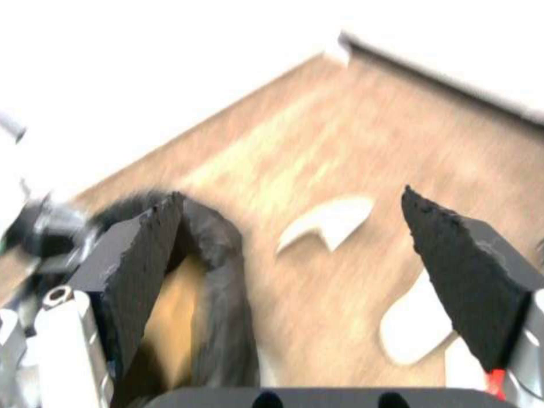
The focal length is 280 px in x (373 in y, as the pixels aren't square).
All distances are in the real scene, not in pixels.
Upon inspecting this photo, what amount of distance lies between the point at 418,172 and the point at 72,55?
38.50 inches

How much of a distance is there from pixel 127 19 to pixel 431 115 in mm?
1047

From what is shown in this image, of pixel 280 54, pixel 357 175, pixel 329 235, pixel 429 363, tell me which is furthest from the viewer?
pixel 280 54

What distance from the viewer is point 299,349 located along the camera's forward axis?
56.7 centimetres

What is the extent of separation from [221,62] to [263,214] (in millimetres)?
461

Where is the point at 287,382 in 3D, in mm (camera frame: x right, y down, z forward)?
(29, 254, 529)

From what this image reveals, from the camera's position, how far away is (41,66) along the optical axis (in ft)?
2.042

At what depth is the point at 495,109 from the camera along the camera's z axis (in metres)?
1.079

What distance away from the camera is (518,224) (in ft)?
2.488

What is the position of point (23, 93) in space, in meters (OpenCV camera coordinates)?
(-0.552, -0.184, 0.618)

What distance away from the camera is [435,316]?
1.860 ft

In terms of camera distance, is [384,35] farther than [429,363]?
Yes

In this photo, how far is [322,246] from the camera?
2.349ft

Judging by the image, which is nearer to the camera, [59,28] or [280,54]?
[59,28]

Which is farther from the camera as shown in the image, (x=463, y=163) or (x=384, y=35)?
(x=384, y=35)

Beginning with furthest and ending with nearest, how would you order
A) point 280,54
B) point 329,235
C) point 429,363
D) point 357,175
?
point 280,54 > point 357,175 > point 329,235 > point 429,363

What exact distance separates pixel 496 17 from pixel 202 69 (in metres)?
1.008

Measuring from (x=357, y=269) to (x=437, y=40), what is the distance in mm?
871

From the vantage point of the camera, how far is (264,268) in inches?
26.82

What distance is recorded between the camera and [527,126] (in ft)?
3.334

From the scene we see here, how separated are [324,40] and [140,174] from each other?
0.975 metres

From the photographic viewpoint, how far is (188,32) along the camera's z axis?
846 millimetres

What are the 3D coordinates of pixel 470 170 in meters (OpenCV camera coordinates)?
(0.632, -0.080, 0.889)
